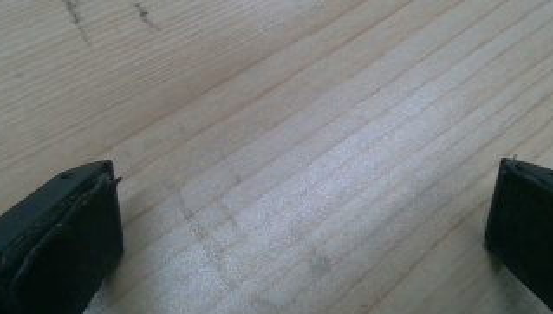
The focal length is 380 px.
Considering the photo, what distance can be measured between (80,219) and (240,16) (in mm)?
90

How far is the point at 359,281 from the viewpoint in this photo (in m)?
0.093

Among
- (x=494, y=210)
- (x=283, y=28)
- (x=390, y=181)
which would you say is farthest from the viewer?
(x=283, y=28)

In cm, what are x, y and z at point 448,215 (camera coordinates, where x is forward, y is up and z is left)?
(10.0, -1.5, -4.5)

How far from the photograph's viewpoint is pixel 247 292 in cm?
9.1

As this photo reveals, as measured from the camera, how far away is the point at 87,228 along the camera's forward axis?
2.79 inches

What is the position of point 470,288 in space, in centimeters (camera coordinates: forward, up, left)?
(9.2, -3.2, -4.7)

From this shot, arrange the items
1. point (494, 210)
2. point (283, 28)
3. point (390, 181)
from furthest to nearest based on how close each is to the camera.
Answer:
point (283, 28) → point (390, 181) → point (494, 210)

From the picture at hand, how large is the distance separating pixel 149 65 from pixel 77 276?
74mm

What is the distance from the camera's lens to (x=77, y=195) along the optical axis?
0.070 meters

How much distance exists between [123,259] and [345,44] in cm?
9.4

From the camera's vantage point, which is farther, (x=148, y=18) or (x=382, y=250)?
(x=148, y=18)

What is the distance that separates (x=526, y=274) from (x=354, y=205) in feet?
0.130

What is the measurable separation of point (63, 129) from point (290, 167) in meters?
0.069

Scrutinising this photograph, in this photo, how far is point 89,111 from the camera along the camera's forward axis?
11.3 cm

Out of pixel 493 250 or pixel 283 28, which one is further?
pixel 283 28

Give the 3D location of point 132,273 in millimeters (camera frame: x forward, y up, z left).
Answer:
(93, -29, 36)

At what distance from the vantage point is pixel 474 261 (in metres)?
0.095

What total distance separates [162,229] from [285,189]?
1.35 inches

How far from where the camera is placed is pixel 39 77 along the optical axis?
118 millimetres

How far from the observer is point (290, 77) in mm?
120

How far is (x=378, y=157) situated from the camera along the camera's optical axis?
0.353ft

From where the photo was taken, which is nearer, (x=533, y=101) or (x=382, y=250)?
(x=382, y=250)
